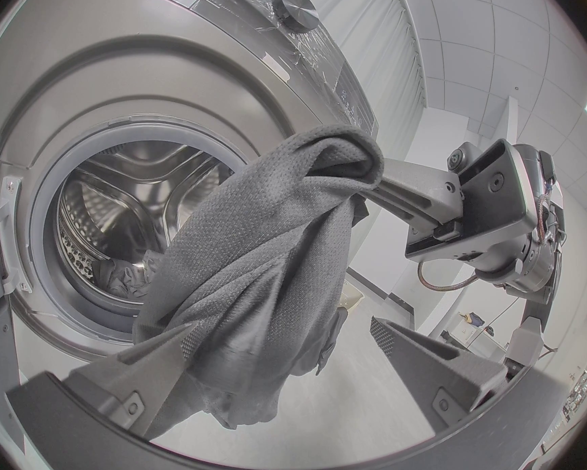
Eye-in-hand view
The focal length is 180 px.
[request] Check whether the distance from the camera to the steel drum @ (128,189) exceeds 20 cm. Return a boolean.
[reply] true
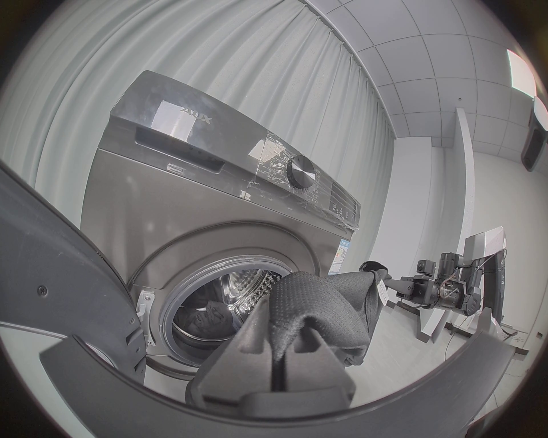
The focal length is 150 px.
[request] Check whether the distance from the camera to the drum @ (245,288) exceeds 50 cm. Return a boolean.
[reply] true
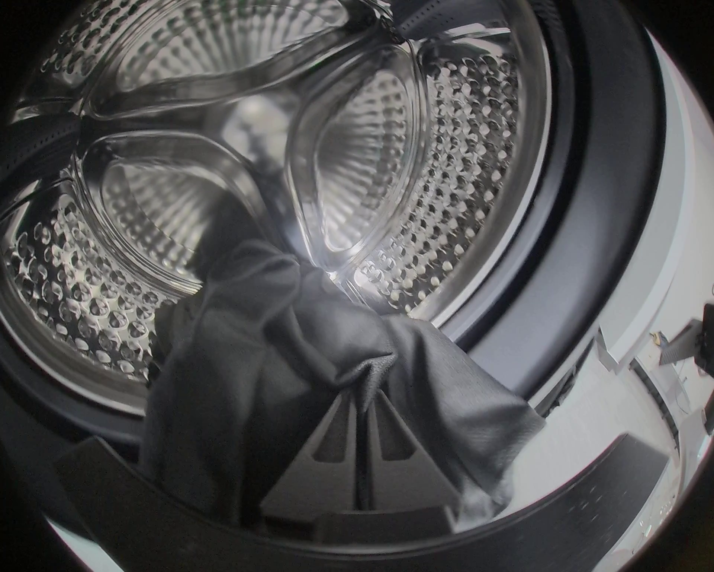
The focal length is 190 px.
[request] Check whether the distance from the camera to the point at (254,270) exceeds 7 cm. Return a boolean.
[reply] true
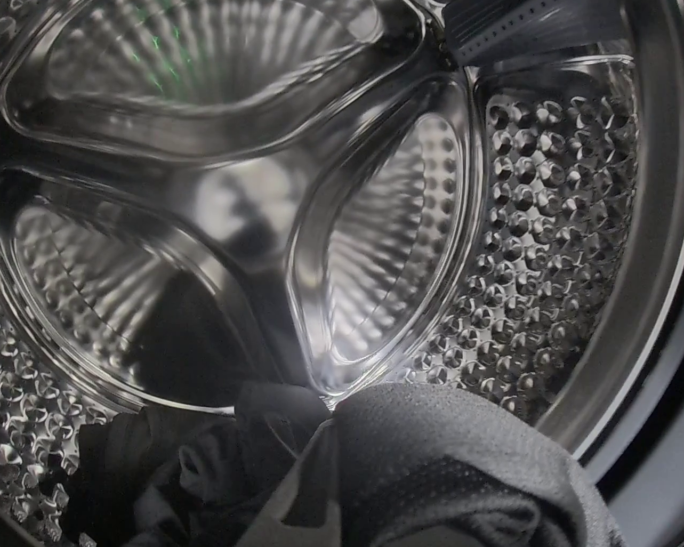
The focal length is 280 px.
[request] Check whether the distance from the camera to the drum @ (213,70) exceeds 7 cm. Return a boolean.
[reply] true
